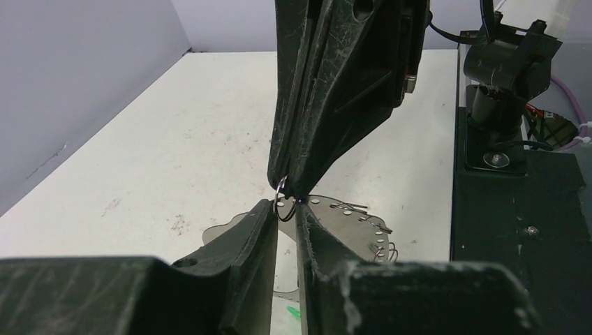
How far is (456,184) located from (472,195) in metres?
0.023

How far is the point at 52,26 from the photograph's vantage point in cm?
58.0

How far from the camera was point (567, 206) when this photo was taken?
0.339m

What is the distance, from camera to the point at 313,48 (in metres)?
0.125

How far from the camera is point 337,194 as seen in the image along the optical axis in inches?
16.40

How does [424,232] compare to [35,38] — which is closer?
[424,232]

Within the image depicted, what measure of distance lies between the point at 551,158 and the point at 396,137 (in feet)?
0.646

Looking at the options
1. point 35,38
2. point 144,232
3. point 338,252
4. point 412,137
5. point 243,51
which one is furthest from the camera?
point 243,51

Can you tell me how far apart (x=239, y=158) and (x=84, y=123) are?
423mm

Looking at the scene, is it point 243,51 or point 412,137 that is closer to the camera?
point 412,137

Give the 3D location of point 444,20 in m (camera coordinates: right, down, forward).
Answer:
(0.317, -0.319, 0.632)

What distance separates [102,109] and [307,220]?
76.6 centimetres

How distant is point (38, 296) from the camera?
3.1 cm

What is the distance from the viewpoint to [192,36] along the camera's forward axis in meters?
0.890

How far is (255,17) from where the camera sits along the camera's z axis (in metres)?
0.775

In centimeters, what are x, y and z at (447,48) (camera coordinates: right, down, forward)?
(33.4, -26.7, 65.2)

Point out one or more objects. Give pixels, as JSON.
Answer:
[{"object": "keyring", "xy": [287, 217]}]

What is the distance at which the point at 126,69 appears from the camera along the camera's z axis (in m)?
0.740
